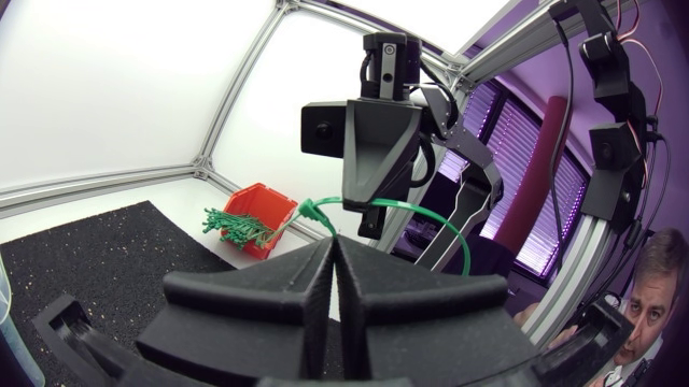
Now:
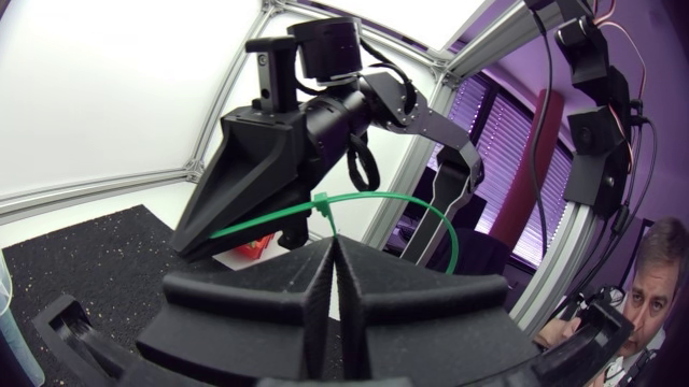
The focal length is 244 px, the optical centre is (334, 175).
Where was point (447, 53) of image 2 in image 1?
[462, 57]
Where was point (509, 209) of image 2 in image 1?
[515, 214]
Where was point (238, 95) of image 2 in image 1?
[248, 94]
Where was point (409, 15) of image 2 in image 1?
[426, 18]
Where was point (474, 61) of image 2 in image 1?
[489, 67]
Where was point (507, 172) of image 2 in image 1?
[513, 177]
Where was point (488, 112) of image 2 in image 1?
[497, 117]
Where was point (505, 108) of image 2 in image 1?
[514, 113]
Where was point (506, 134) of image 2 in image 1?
[514, 140]
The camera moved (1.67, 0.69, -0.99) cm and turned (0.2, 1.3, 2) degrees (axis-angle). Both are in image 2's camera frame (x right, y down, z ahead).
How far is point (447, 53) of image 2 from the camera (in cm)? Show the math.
Same point in image 1: (462, 57)
Lens distortion: too large to triangulate
Depth by eye ≈ 67.9 cm
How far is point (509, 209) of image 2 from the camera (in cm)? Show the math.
Same point in image 1: (515, 214)
Lens distortion: too large to triangulate
Depth by eye ≈ 191.8 cm
